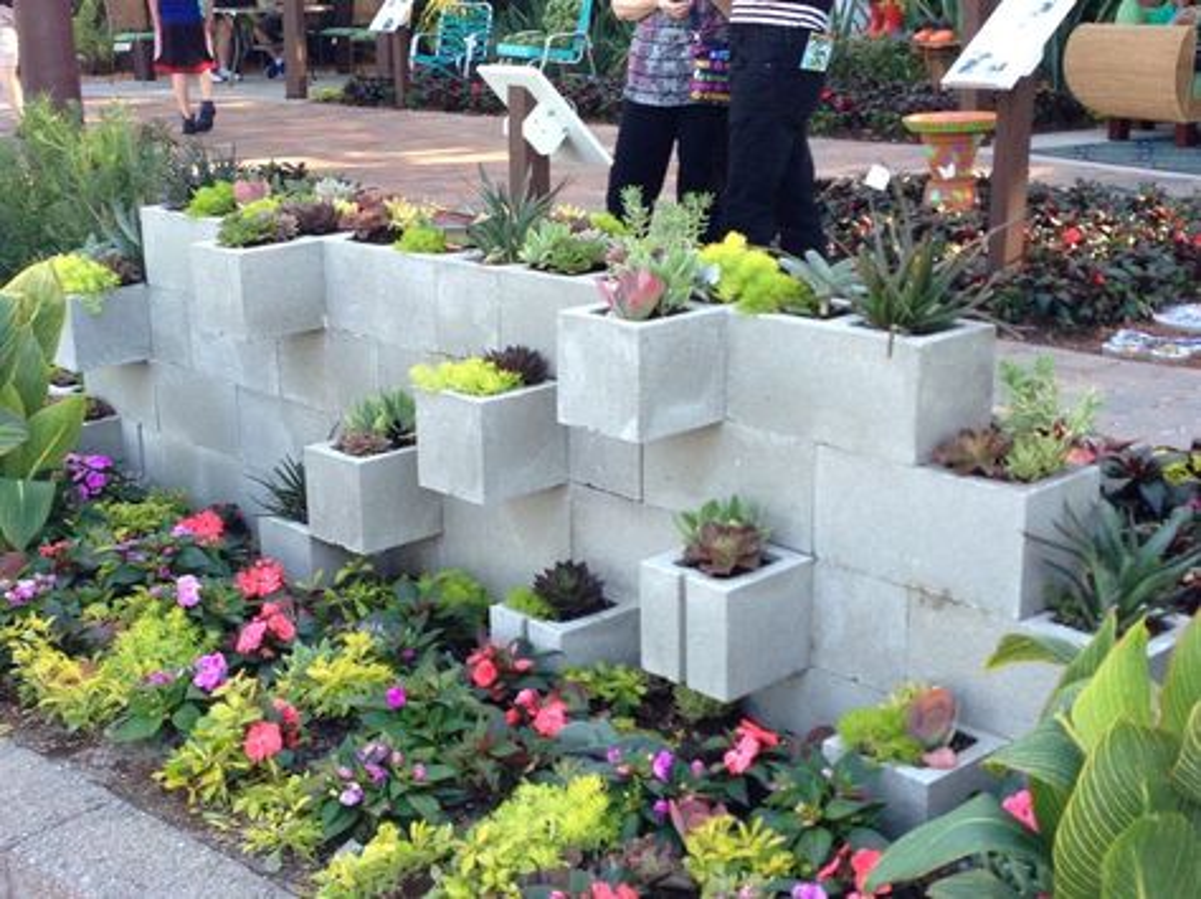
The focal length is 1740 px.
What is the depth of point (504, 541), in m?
4.344
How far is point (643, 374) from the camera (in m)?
3.549
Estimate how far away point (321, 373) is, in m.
4.836
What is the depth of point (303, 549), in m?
4.590
